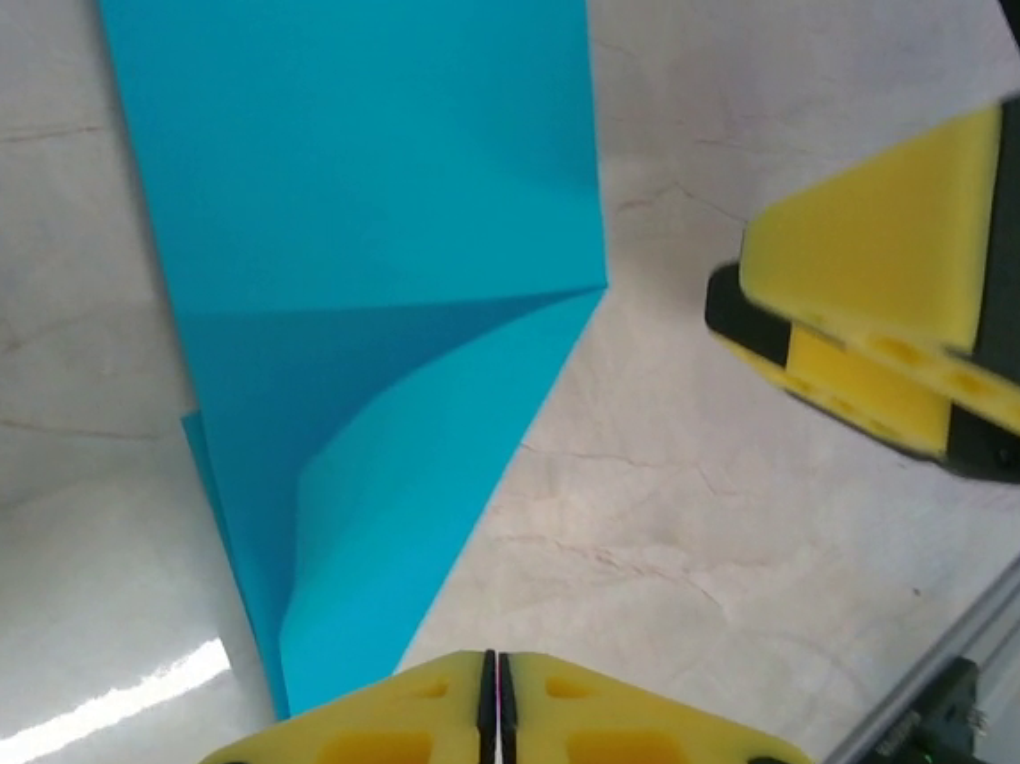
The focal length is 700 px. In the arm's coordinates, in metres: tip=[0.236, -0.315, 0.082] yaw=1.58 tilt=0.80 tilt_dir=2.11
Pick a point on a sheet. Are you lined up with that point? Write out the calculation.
Sheet: at (360, 225)
Going straight down, the gripper lands at: (289, 580)
Error right in the picture ≈ 0.017 m
Error up in the picture ≈ 0.071 m
Picture right, in the arm's axes = (cos(yaw), sin(yaw)) = (cos(1.58), sin(1.58)) = (-0.009, 1.000)
Picture up, in the arm's axes = (-sin(yaw), cos(yaw)) = (-1.000, -0.009)
Move = error right * picture right + error up * picture up = 0.017 * (-0.009, 1.000) + 0.071 * (-1.000, -0.009) = (-0.071, 0.016) m
Goal = tip + move = (0.236, -0.315) + (-0.071, 0.016) = (0.165, -0.299) m
Length of the move = sqrt((-0.071)^2 + 0.016^2) = 0.073 m
Lined up (within 0.02 m)? 0.073 >= 0.02, so no
